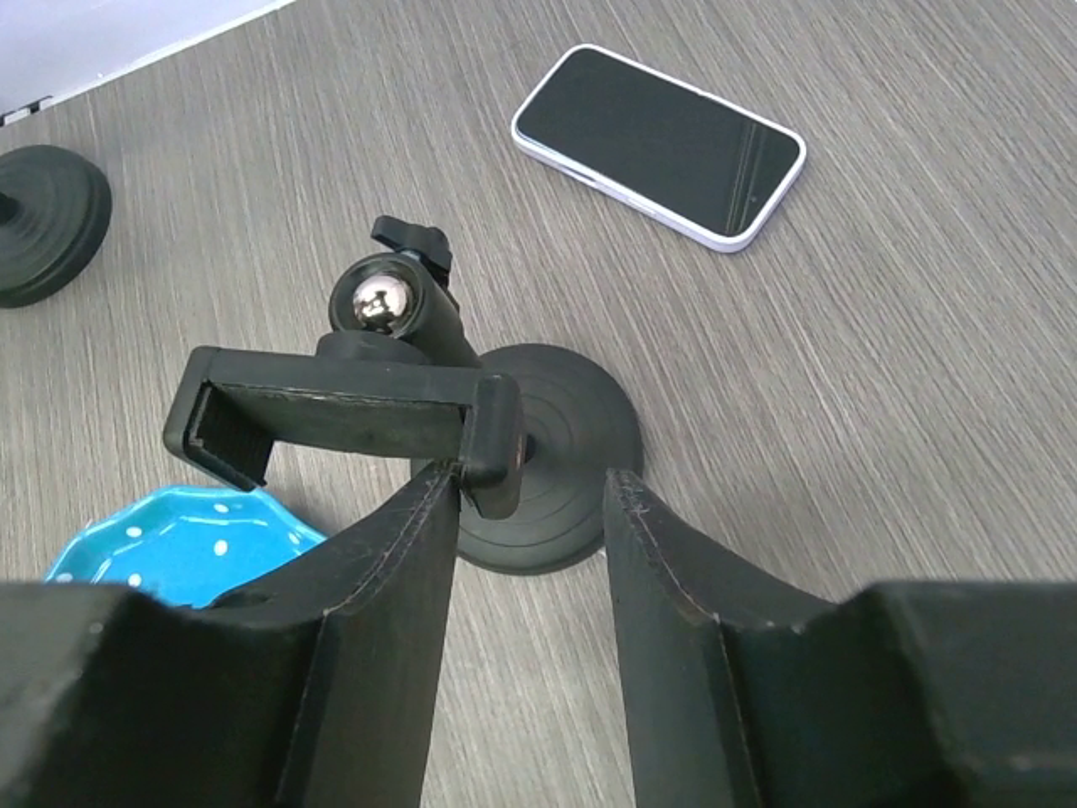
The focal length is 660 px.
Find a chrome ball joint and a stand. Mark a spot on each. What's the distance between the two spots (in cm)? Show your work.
Chrome ball joint: at (384, 300), depth: about 15.5 cm
Stand: at (556, 404), depth: about 31.1 cm
Difference in the image plane: about 5.1 cm
Depth difference = 31.1 - 15.5 = 15.6 cm
Distance = sqrt(difference in the image plane^2 + depth difference^2) = sqrt(5.1^2 + 15.6^2) = 16.4 cm
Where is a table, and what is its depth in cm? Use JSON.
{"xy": [909, 438], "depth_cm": 29.5}
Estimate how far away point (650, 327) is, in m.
0.332
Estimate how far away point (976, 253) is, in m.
0.314
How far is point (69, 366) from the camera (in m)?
0.389
